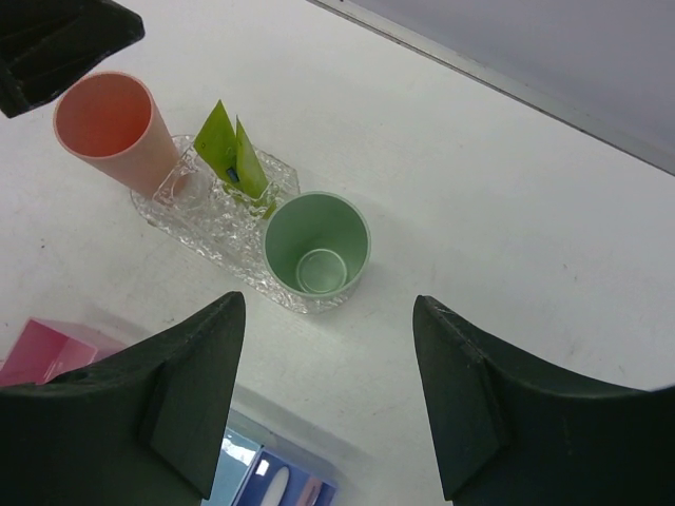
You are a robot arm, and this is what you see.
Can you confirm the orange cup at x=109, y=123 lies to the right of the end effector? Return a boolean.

False

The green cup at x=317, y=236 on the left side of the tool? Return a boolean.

True

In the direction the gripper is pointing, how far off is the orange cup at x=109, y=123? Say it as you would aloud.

Twenty-eight centimetres

